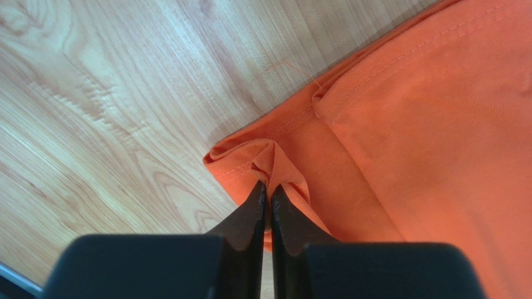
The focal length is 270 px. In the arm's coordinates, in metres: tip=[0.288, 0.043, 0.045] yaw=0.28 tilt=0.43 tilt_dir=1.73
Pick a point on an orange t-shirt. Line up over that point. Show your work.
Orange t-shirt: pixel (437, 124)
Spot straight below the gripper: (265, 155)
Error right in the picture ≈ 0.114 m
Error up in the picture ≈ 0.021 m
Picture right, in the arm's axes = (cos(yaw), sin(yaw)) = (cos(0.28), sin(0.28)) = (0.961, 0.276)
Picture up, in the arm's axes = (-sin(yaw), cos(yaw)) = (-0.276, 0.961)
Move = error right · picture right + error up · picture up = 0.114 · (0.961, 0.276) + 0.021 · (-0.276, 0.961) = (0.104, 0.052) m
Target = tip + move = (0.288, 0.043) + (0.104, 0.052) = (0.392, 0.095) m
Length of the move = √(0.104² + 0.052²) = 0.116 m
Already lined up (within 0.02 m)? 0.116 ≥ 0.02, so no
